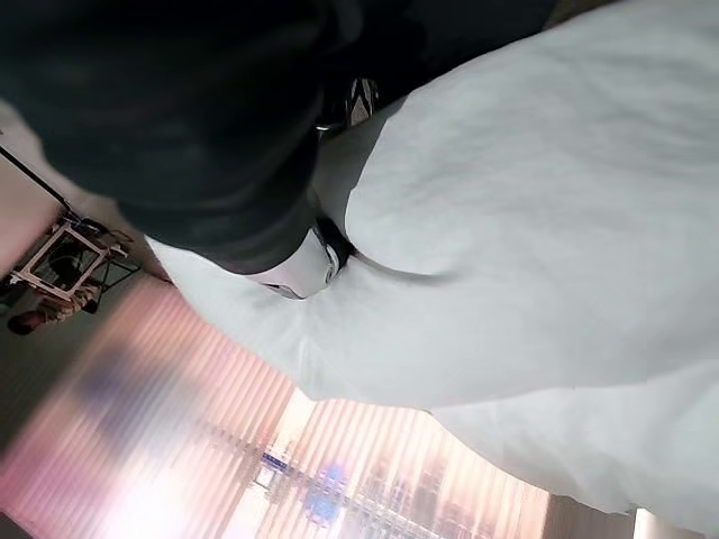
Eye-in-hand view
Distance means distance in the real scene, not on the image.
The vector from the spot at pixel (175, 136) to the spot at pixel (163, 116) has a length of 0.6 centimetres.
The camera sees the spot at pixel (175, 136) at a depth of 10.7 centimetres.
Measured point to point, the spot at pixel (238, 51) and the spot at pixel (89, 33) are 3.8 centimetres apart.
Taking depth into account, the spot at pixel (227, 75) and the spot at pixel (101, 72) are 3.3 centimetres apart.
